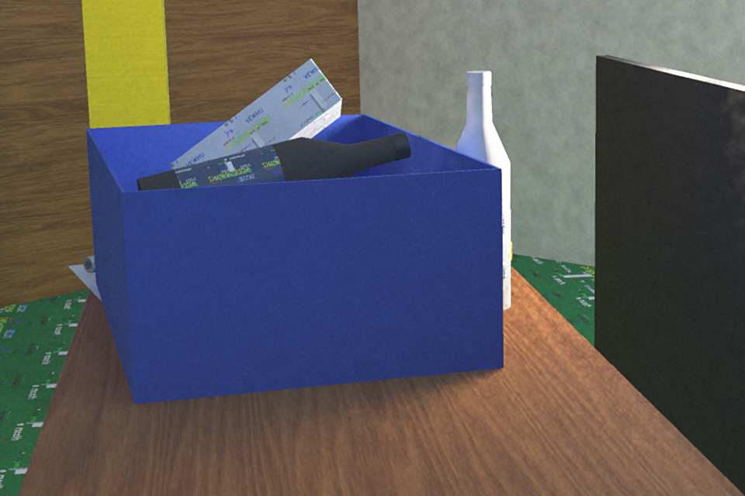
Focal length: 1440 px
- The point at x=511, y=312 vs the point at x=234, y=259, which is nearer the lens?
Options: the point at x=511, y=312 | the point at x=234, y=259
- the point at x=234, y=259
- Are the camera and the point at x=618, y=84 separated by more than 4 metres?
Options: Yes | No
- No
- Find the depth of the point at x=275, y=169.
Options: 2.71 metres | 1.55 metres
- 1.55 metres
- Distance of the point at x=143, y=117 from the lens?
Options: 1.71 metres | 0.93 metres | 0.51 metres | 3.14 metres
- 3.14 metres
